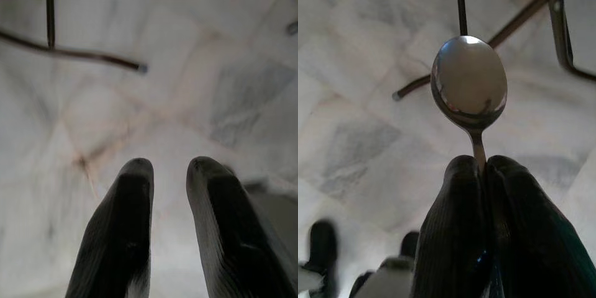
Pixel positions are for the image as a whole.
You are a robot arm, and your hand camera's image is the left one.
- distance camera to the point at [46, 145]: 77.9 cm
- camera range to the floor located at [156, 112]: 68.4 cm
- the point at [59, 141] distance to camera: 76.2 cm
- the floor located at [156, 112] distance from the point at [154, 79]: 9.3 cm
